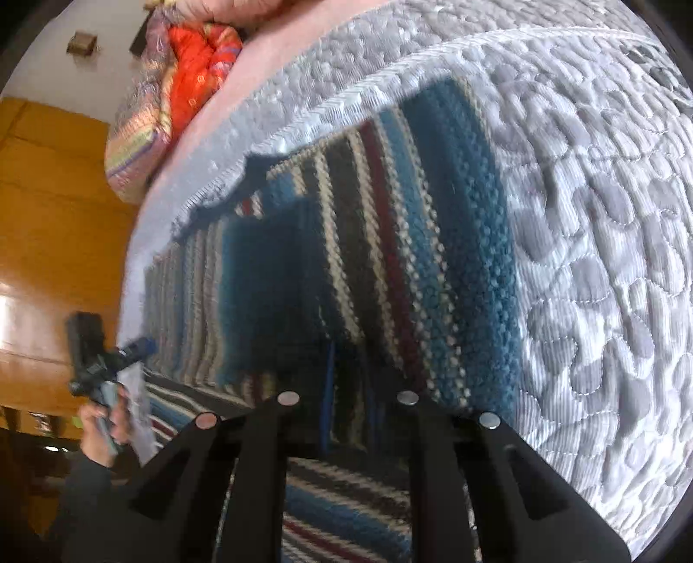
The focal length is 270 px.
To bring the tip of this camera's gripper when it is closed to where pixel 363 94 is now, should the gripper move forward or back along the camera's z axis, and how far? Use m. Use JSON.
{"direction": "forward", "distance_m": 0.024}

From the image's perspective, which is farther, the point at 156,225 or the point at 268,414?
the point at 156,225

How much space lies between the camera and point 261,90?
272mm

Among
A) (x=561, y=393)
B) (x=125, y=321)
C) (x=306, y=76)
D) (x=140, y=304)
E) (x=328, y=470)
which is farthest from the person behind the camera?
(x=125, y=321)

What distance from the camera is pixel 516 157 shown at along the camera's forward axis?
0.09m

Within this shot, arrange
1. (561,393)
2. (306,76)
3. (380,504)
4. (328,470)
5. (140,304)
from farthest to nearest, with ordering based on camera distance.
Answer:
(140,304) → (306,76) → (328,470) → (380,504) → (561,393)

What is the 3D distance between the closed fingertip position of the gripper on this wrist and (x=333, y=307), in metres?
0.03

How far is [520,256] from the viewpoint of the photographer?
0.09 metres

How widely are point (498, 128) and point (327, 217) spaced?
10.1 cm

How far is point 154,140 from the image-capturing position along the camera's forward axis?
1.415 feet

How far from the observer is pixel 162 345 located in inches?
11.04

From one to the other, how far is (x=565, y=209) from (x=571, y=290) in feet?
0.11

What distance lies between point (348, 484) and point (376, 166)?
6.58 inches

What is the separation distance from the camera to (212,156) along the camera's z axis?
1.026 ft

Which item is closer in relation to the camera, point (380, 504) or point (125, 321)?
point (380, 504)

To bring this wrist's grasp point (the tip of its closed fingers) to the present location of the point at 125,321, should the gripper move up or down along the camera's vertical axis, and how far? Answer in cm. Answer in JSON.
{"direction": "down", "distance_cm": 6.7}

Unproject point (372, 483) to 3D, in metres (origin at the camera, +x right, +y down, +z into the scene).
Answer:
(0.013, 0.101, 0.106)

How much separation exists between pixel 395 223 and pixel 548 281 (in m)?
0.07

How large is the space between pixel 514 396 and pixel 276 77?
384 millimetres

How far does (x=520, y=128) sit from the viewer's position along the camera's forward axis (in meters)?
0.09

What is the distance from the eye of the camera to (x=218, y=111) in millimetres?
377

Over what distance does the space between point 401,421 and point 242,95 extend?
0.46m

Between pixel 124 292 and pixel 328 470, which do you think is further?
pixel 124 292

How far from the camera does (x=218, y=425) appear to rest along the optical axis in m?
0.06

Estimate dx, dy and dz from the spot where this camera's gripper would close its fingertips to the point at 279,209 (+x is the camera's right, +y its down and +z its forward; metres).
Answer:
(-0.046, -0.085, 0.038)

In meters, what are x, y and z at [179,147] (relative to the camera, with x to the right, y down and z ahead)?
(-0.410, -0.334, 0.493)

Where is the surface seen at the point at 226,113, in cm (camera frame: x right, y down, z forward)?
(-19.9, -28.0, 33.9)
